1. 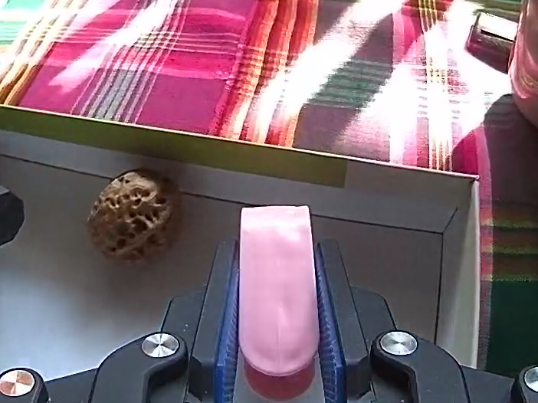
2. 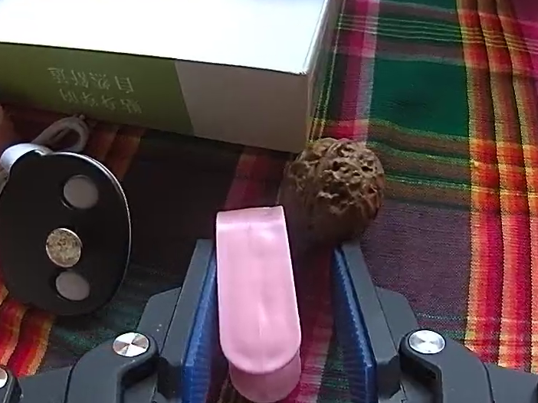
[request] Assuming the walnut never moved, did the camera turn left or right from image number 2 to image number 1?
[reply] right
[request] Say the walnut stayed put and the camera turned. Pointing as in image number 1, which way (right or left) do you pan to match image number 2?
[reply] left
